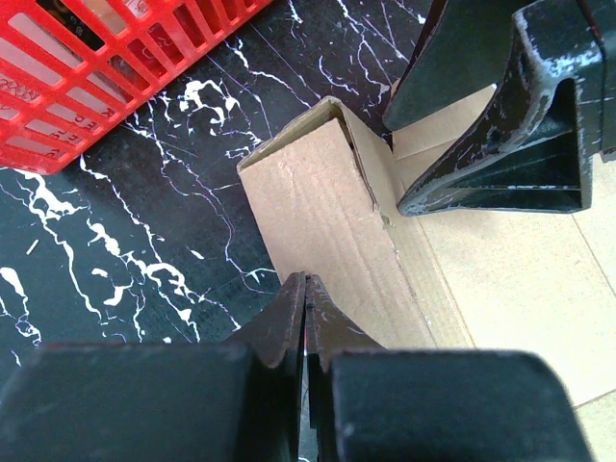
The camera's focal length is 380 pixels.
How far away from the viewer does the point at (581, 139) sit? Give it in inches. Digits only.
4.1

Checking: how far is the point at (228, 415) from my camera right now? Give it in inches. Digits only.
1.2

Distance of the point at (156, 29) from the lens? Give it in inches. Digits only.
8.4

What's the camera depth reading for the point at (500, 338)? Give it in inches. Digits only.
8.8

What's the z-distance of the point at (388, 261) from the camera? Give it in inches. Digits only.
5.6

